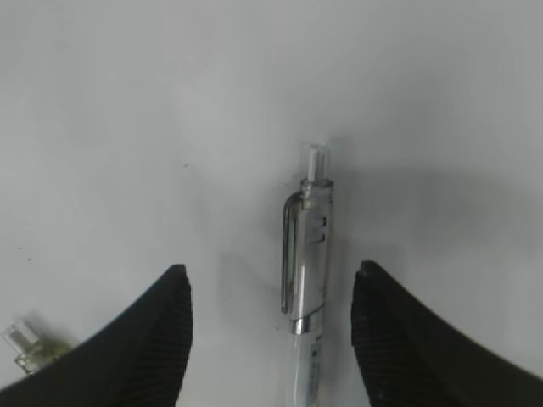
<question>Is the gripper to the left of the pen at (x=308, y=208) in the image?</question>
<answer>Yes</answer>
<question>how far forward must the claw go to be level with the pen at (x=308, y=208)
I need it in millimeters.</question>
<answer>18</answer>
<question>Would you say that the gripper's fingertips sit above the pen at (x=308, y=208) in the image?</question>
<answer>No</answer>
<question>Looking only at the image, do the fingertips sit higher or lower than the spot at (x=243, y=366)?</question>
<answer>Higher</answer>
